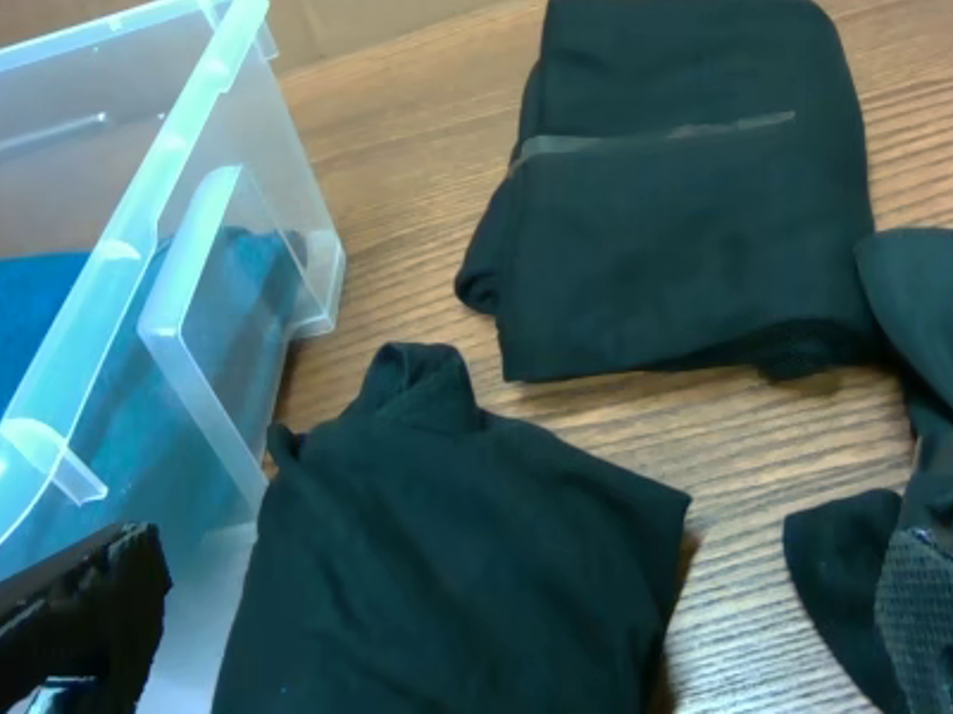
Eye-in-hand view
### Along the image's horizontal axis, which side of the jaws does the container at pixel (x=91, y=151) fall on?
left

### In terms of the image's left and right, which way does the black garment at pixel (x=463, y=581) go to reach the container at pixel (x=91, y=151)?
left

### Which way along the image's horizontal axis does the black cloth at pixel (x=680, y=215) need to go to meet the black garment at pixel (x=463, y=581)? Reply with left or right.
left

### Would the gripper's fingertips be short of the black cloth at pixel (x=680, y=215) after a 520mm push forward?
nope

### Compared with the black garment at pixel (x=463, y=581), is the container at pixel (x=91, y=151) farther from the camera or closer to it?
farther

